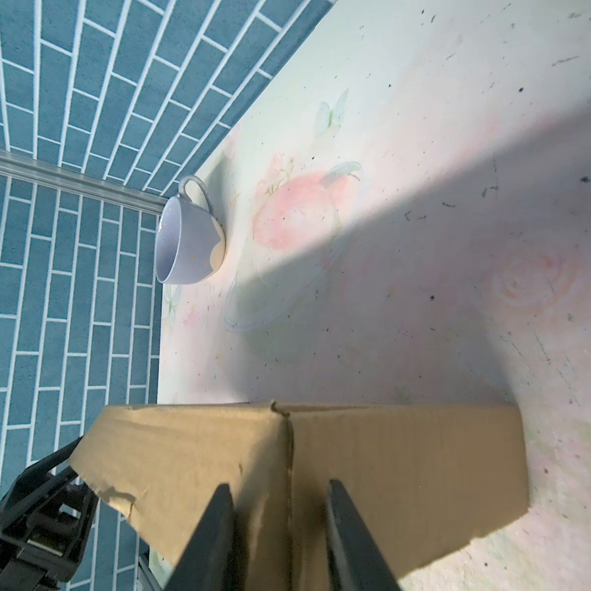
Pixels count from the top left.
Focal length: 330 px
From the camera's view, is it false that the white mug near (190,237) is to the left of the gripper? no
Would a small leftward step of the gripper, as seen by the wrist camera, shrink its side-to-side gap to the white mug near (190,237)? yes
